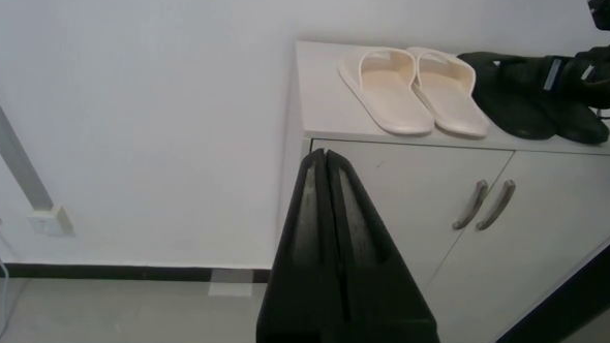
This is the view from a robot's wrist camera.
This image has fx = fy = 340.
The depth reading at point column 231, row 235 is ninety-seven centimetres.
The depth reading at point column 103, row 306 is one hundred centimetres.
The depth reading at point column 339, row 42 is sixty-six centimetres.
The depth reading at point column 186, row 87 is sixty-eight centimetres.
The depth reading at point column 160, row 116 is seventy-two centimetres.
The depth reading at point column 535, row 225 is fifty-five centimetres.
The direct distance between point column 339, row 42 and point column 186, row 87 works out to thirty-two centimetres.
